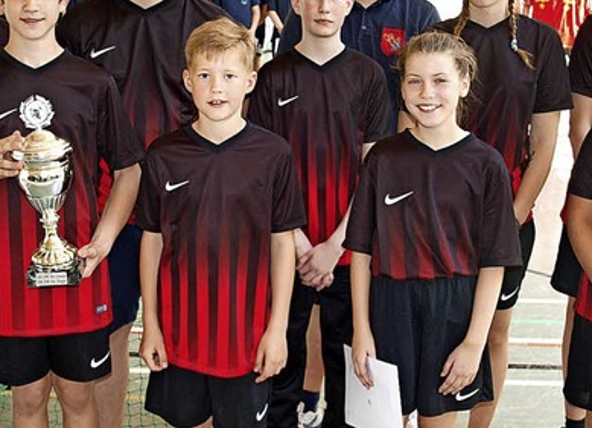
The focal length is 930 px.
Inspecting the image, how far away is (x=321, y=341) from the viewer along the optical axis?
3.55 meters

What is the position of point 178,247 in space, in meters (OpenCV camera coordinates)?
(-0.36, 0.10, 2.87)

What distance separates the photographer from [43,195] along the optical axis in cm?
269

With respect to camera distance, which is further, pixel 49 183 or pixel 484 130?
pixel 484 130

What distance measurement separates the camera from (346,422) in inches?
128

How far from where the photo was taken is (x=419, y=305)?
9.47 ft

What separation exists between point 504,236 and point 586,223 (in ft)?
1.56

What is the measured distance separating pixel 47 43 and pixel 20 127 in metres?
0.27

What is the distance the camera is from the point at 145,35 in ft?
10.6

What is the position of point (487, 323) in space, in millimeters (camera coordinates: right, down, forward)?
(586, 335, 2873)

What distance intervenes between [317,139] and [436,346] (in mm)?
835

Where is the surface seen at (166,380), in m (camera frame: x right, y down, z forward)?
(-0.41, 0.53, 2.96)

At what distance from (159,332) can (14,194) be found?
0.62 meters

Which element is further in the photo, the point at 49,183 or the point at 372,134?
the point at 372,134

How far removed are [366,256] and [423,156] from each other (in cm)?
36

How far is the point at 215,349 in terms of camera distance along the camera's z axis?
2888 millimetres

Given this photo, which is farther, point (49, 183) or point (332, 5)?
point (332, 5)

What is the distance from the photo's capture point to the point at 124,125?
116 inches

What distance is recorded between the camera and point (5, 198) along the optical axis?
286 cm

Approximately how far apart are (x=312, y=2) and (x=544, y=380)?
2.53m

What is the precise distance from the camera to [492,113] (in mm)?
3306
